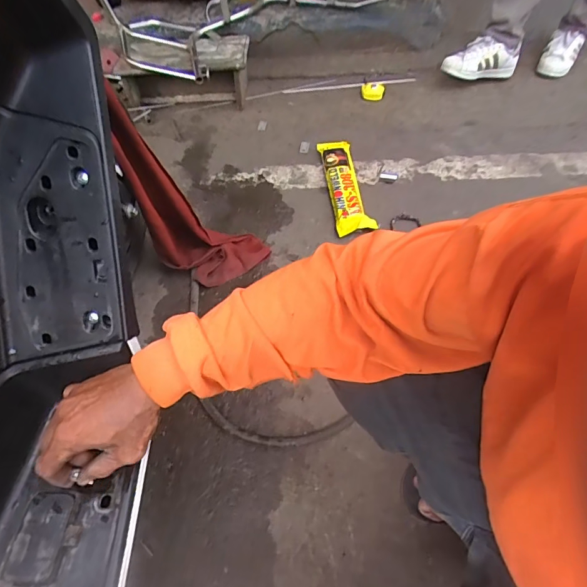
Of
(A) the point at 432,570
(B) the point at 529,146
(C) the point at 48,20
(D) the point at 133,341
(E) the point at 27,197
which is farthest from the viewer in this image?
(B) the point at 529,146

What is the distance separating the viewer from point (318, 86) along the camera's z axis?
1.46 metres

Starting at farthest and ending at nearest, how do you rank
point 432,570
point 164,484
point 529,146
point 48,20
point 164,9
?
point 164,9, point 529,146, point 164,484, point 432,570, point 48,20

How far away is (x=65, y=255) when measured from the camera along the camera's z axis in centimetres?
37.1

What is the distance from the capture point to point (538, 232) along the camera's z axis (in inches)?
9.60

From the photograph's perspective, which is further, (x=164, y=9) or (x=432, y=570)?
(x=164, y=9)

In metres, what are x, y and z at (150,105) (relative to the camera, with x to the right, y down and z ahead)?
(-0.504, -0.663, 1.419)

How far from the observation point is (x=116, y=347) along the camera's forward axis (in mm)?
393

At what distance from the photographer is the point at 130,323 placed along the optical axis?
1.311 feet

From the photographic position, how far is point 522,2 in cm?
116.0

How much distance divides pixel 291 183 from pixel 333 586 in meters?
0.88

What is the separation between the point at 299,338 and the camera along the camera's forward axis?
388mm

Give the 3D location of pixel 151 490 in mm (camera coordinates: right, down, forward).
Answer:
(-234, 326, 665)

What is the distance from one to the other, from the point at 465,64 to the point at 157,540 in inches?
57.90

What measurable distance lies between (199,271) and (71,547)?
0.59 meters

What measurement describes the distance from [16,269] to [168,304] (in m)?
0.51

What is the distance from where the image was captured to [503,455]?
0.975 ft

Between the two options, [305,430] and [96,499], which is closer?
[96,499]

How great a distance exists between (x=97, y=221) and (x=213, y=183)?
2.514ft

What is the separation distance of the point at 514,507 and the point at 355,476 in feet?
1.44

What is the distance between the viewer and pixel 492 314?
0.28 m

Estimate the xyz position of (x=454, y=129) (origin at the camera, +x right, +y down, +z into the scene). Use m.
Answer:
(0.481, -0.489, 1.202)

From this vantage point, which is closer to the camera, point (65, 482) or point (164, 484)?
point (65, 482)
